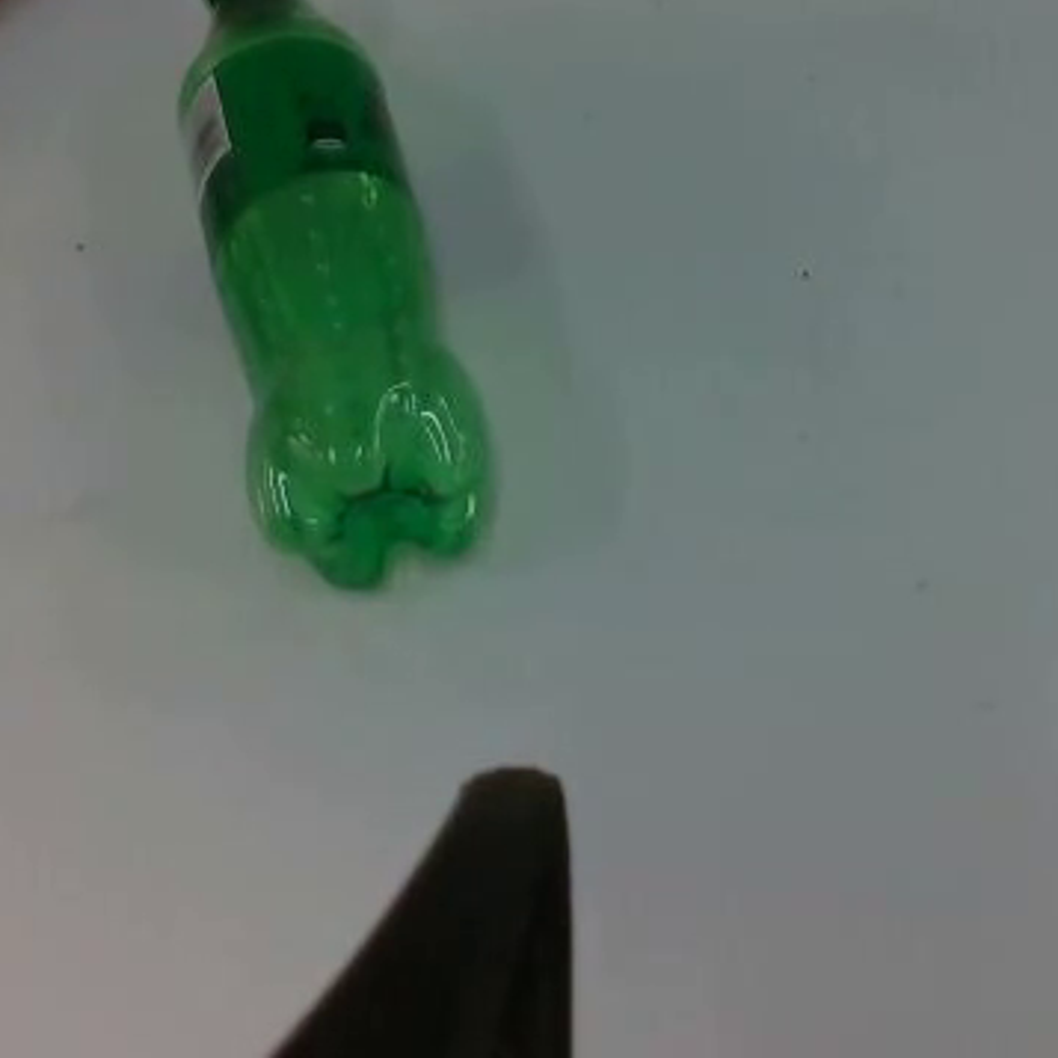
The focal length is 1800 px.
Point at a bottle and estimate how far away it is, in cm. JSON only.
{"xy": [368, 451], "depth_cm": 43.2}
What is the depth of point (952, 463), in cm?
48.3
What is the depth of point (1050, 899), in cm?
40.4
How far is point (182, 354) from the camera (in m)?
0.520
